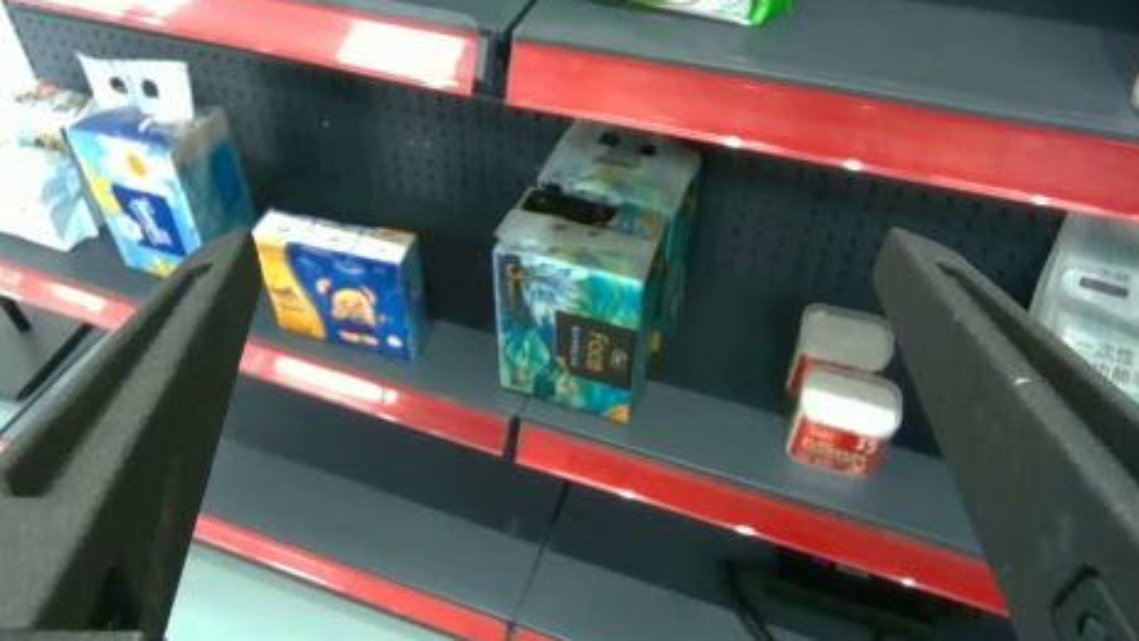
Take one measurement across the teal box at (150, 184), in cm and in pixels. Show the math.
Real size ≈ 15.5 cm
Opposite edges: (102, 207), (233, 145)
Apparent size = √((233 - 102)² + (207 - 145)²) = 145 px
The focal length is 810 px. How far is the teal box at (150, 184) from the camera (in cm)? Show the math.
Depth = focal length × real size / apparent size = 810 × 15.5 / 145 = 86.6 cm
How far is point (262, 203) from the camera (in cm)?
101.1
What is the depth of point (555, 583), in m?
1.026
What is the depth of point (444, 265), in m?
0.927
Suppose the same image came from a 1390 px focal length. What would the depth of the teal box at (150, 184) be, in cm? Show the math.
Depth = focal length × real size / apparent size = 1390 × 15.5 / 145 = 148.6 cm
